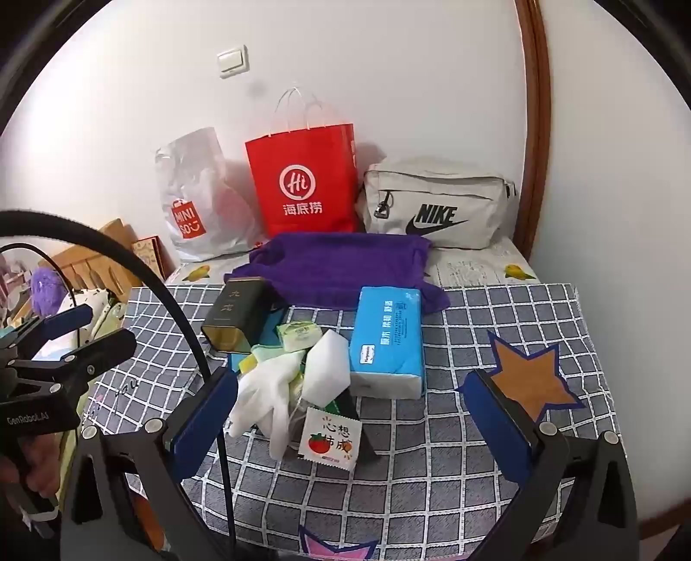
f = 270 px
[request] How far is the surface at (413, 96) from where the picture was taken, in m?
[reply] 0.515 m
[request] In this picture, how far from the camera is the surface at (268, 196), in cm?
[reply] 58.3 cm
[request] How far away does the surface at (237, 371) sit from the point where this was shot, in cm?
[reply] 35.9 cm
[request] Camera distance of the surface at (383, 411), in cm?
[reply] 29.7 cm
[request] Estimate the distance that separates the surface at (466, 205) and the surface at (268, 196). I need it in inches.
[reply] 17.9 in
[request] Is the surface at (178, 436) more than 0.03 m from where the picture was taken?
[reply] yes
